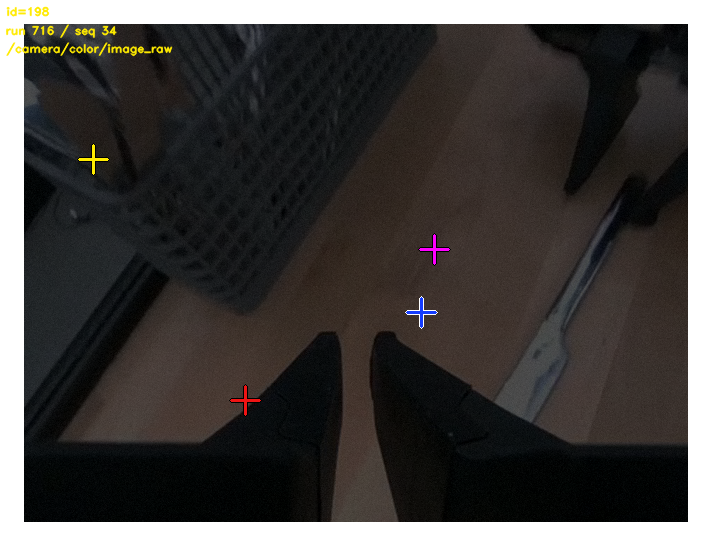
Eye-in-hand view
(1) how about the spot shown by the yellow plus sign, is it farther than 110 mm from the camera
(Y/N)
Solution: Y
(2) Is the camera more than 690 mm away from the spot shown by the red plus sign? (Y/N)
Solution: N
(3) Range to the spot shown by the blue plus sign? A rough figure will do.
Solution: Roughly 283 mm from the viewpoint.
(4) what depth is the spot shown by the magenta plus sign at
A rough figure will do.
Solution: Roughly 304 mm from the viewpoint.
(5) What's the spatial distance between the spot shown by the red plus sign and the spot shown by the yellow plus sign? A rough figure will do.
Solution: Approximately 166 mm.
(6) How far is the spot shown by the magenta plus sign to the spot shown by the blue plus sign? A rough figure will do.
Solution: My estimate is 46 mm.
